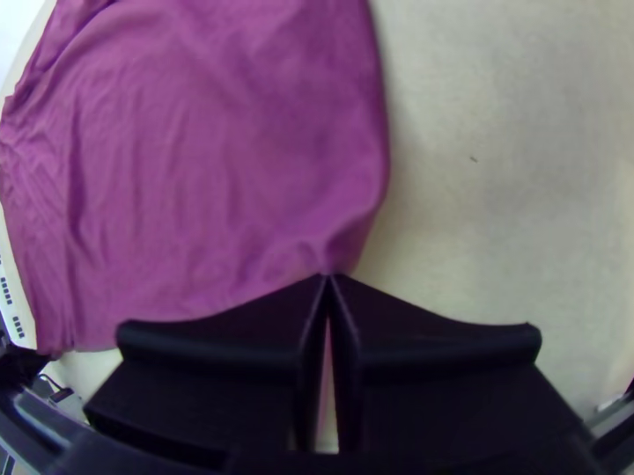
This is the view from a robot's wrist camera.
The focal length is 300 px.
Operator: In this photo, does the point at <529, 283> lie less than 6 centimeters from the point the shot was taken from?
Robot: No.
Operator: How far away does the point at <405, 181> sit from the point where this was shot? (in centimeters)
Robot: It's 12 centimeters away.
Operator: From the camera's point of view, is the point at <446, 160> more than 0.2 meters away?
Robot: No.
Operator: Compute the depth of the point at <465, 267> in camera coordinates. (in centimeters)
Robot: It's roughly 12 centimeters from the lens.
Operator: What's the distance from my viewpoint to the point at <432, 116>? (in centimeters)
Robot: Roughly 11 centimeters.
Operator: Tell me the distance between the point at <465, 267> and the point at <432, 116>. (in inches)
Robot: It's about 3 inches.
